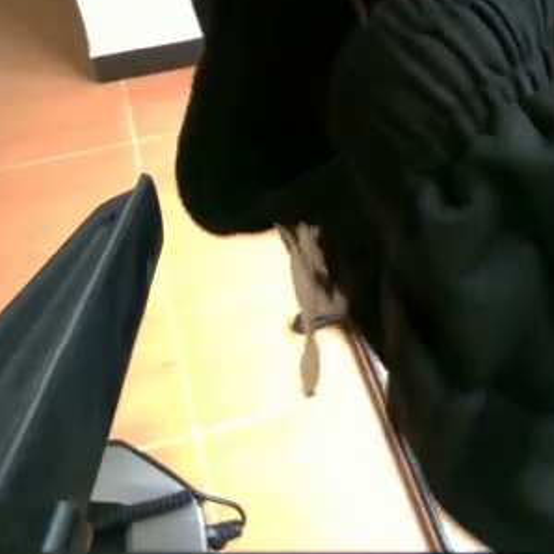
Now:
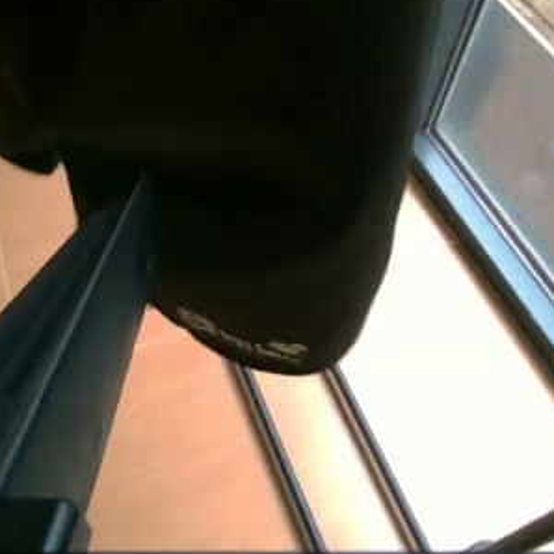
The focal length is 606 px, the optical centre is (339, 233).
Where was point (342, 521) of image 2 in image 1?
out of view
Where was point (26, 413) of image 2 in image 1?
on the gripper
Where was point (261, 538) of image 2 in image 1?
out of view
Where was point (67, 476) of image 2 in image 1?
on the gripper
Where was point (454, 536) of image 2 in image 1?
out of view
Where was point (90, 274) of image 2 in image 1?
on the gripper
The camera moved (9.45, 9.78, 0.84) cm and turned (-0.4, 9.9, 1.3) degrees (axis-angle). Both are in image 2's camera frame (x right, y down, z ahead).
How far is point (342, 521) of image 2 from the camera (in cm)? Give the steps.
Same point in image 1: out of view, so can't triangulate
Estimated depth ≈ 101.8 cm
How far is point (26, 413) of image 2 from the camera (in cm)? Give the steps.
Same point in image 1: it moves with the camera, so can't triangulate
Estimated depth ≈ 8.8 cm
